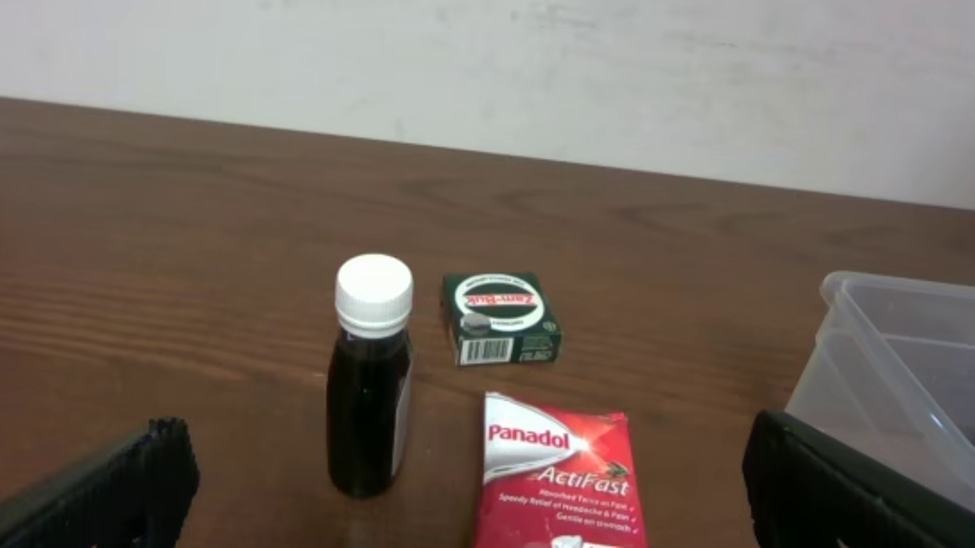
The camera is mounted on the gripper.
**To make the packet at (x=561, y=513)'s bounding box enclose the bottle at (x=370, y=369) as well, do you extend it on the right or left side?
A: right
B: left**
B: left

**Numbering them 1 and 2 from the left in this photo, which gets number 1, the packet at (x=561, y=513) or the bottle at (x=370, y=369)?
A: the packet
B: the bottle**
B: the bottle

